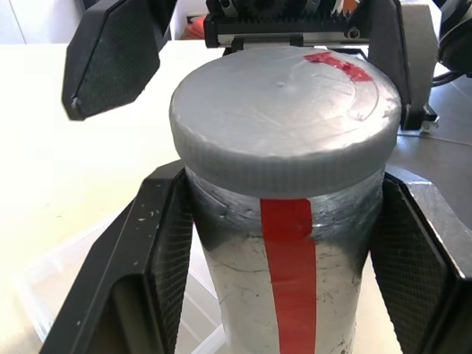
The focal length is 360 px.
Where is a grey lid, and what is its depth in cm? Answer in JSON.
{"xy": [272, 123], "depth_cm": 6.5}
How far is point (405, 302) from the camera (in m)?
0.072
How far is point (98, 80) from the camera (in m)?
0.087
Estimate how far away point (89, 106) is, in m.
0.085
